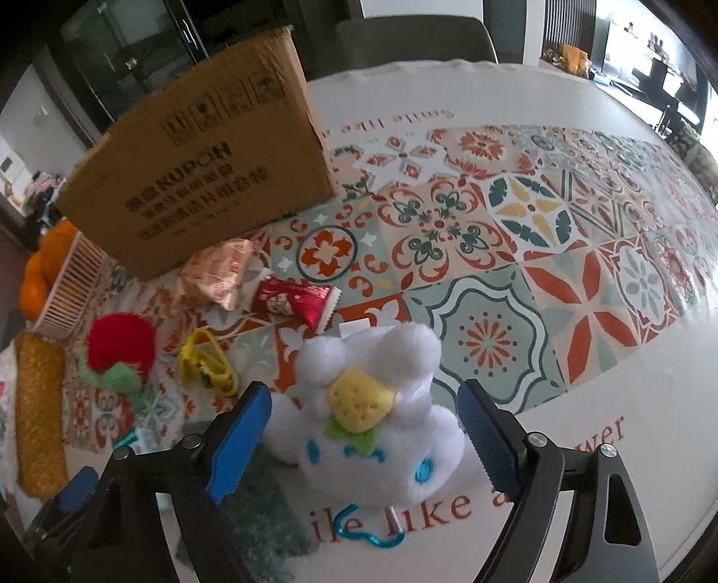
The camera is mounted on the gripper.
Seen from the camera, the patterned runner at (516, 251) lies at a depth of 7.4 inches.
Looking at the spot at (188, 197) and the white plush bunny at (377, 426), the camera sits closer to the white plush bunny at (377, 426).
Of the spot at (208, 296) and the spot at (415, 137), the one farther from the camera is the spot at (415, 137).
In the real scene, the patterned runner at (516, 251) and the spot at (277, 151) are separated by 7.7 inches, point to point.
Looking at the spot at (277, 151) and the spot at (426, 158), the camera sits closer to the spot at (277, 151).
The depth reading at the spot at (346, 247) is 8.3 inches.
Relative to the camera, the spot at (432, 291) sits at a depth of 7.3 inches.
